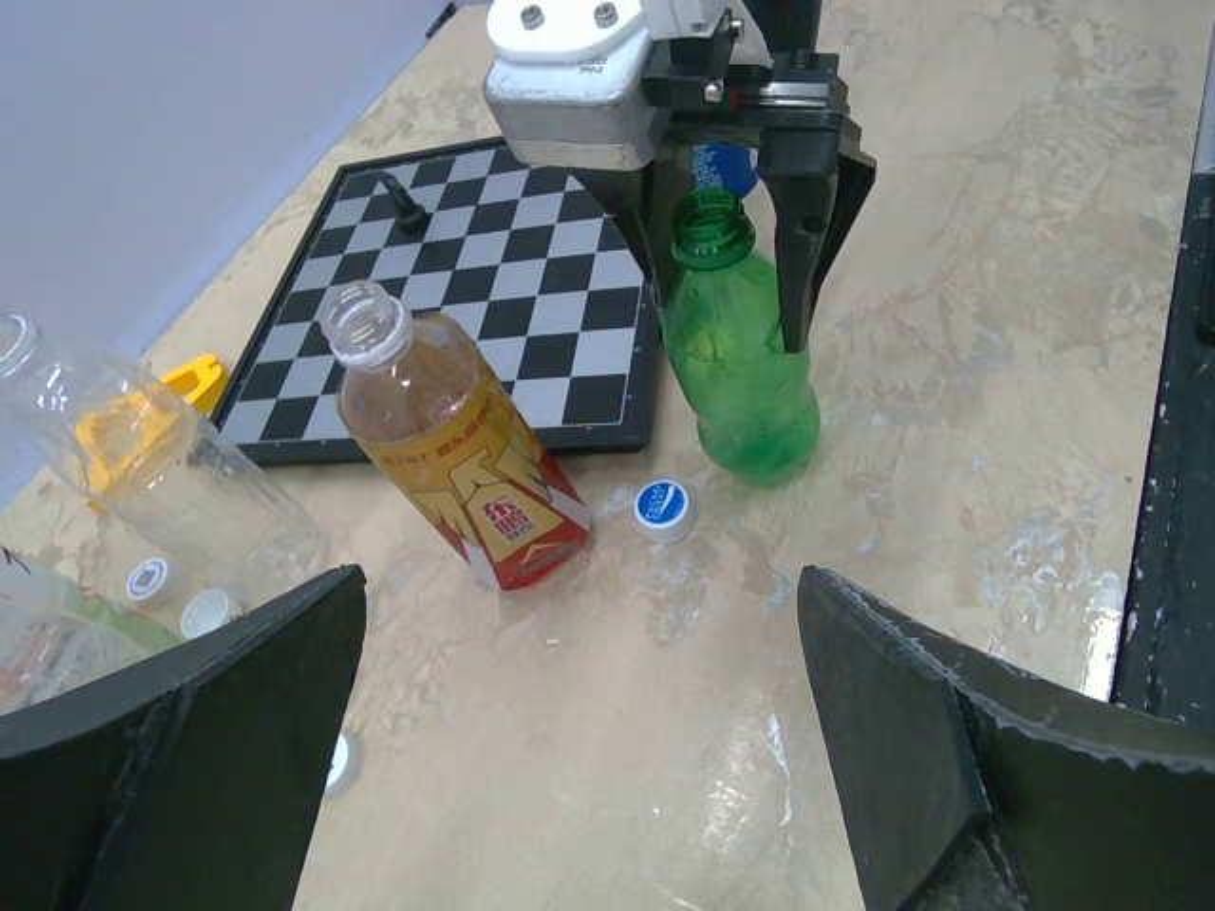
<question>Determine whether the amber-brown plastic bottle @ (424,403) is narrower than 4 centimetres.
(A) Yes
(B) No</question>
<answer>(B)</answer>
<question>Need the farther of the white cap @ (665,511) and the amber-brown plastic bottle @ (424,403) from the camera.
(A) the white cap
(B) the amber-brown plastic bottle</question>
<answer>(A)</answer>
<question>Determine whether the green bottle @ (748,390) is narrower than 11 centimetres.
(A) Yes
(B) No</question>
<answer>(A)</answer>
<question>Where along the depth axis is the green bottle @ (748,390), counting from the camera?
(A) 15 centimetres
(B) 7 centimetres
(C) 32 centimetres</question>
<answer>(C)</answer>
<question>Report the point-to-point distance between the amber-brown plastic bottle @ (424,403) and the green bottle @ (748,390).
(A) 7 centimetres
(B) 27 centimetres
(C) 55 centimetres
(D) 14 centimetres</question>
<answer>(D)</answer>
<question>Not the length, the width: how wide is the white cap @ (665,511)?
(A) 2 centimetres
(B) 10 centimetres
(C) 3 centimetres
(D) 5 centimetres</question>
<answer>(C)</answer>
